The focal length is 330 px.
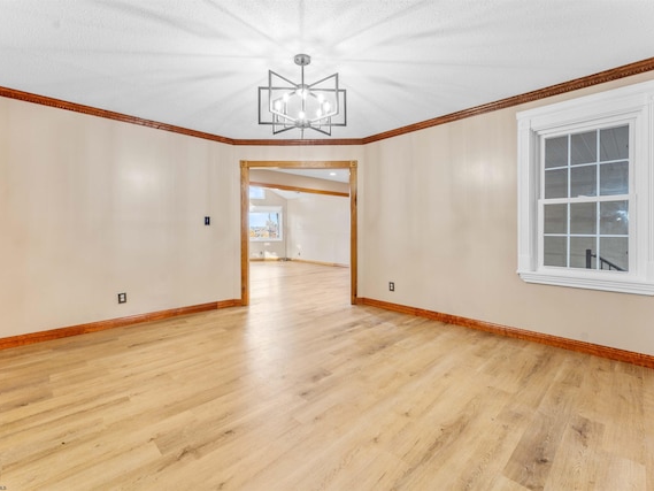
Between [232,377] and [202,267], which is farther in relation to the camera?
[202,267]

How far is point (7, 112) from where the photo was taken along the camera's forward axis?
309 cm

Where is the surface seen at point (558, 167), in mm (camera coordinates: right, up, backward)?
(2305, 781, -3296)

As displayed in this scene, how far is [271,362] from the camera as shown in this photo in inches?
110

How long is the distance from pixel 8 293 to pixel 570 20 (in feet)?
16.8

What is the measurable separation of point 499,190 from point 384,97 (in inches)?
62.0

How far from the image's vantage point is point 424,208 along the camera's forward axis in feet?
13.7

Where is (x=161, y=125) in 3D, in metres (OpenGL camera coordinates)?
(-2.06, 1.49, -4.06)

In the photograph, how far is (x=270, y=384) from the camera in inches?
94.6

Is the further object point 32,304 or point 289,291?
point 289,291

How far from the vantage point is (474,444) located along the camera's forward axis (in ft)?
5.77

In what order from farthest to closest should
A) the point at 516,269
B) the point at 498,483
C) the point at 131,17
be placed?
1. the point at 516,269
2. the point at 131,17
3. the point at 498,483

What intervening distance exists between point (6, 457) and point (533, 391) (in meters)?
3.14

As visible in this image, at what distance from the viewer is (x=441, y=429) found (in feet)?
6.20

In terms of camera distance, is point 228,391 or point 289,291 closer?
point 228,391

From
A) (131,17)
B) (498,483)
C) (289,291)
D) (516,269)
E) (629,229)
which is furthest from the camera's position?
(289,291)

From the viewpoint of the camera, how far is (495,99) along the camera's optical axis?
3428 mm

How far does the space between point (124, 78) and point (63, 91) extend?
768 millimetres

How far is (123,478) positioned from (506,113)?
4.23 metres

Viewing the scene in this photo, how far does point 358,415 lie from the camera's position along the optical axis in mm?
2018

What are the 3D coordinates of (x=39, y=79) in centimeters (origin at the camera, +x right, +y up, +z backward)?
(-254, 147, -288)

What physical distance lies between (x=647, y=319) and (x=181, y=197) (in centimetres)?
497

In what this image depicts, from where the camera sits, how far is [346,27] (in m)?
2.19
